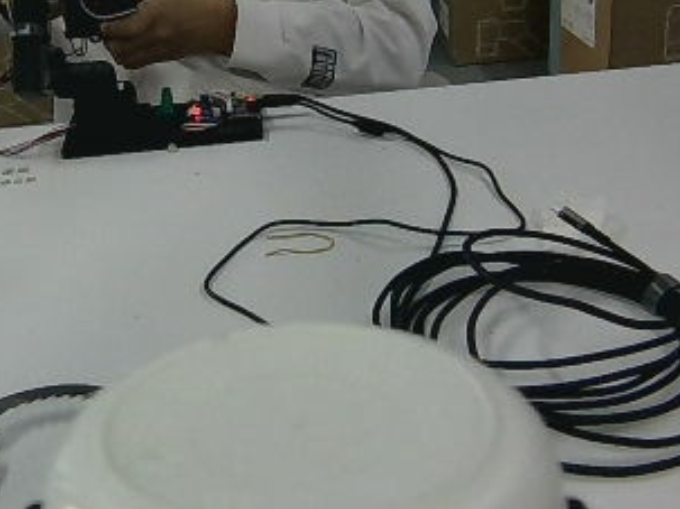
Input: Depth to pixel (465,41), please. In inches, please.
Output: 117.9 inches.
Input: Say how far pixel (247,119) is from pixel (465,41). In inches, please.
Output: 82.6 inches.
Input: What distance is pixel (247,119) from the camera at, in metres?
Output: 1.003 metres.
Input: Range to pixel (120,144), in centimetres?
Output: 98.9 centimetres.
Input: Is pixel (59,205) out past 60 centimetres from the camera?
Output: Yes.
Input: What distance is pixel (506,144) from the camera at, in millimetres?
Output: 953 millimetres.
